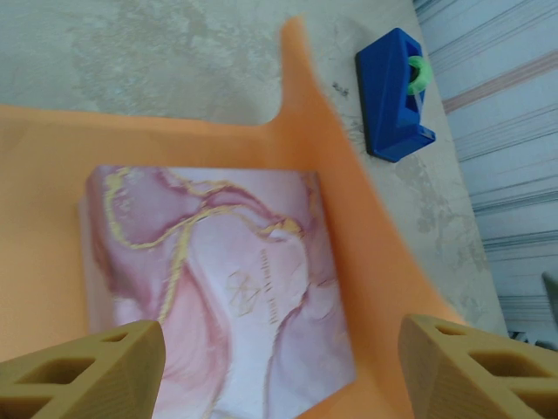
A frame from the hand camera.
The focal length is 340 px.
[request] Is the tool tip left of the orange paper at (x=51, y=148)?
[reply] No
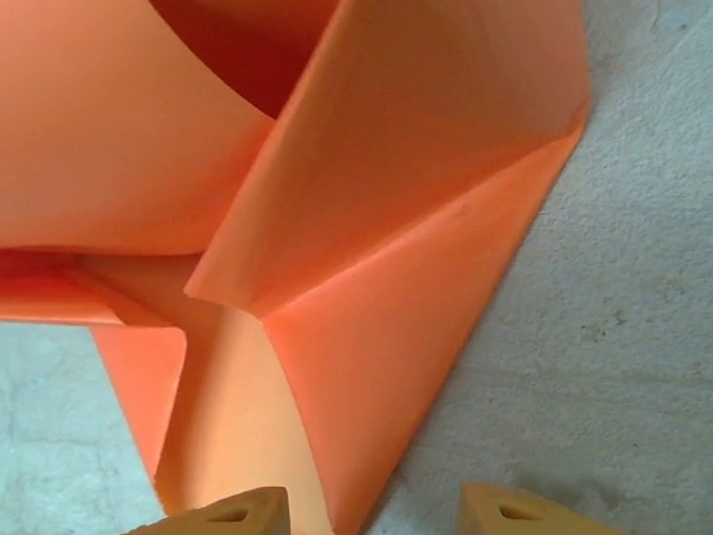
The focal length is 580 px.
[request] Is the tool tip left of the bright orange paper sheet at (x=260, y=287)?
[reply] No
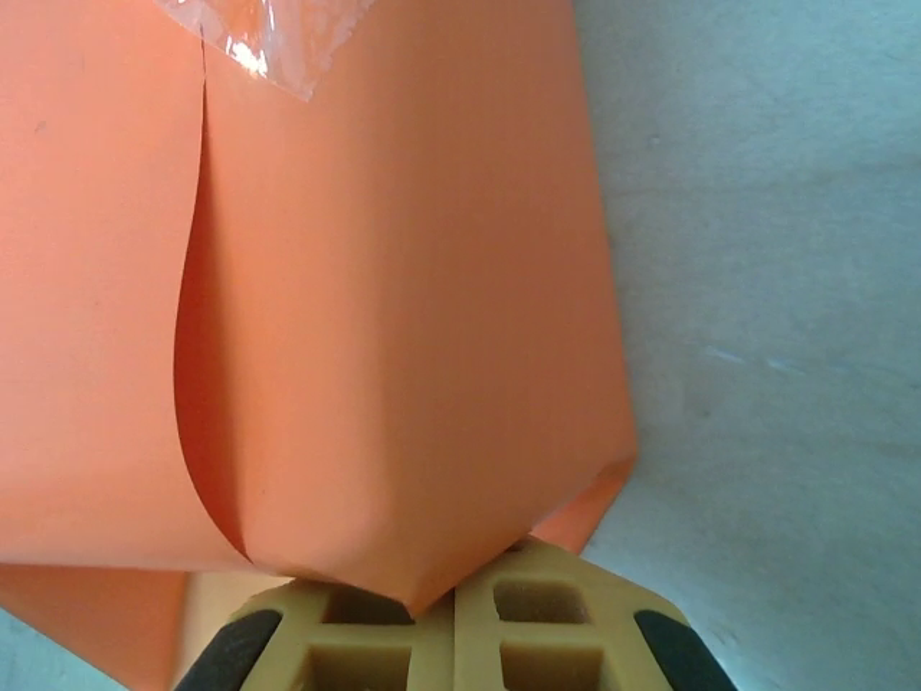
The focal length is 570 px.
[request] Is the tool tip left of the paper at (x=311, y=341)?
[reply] No
